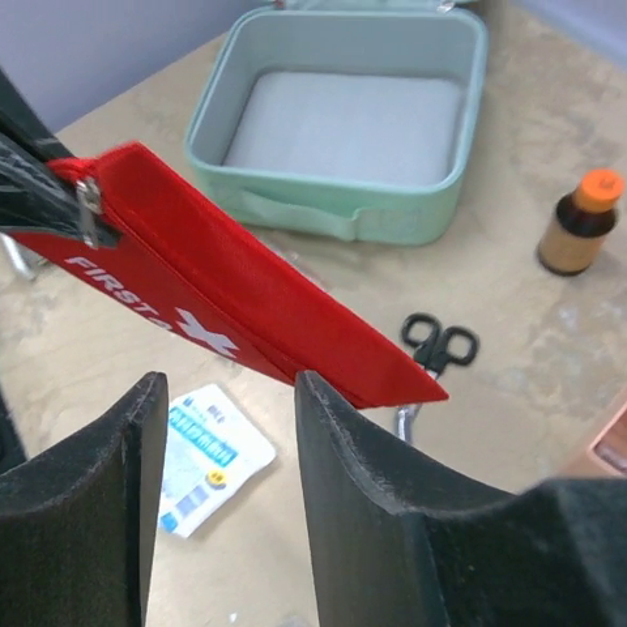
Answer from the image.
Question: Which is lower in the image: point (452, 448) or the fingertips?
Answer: Point (452, 448).

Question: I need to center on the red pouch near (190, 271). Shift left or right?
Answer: Left.

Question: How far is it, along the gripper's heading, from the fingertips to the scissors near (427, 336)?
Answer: 0.215 m.

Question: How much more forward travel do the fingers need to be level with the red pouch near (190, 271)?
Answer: 0.043 m.

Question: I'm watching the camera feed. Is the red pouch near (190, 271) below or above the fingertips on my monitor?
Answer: Above.

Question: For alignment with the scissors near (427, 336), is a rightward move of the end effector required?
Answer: Yes.

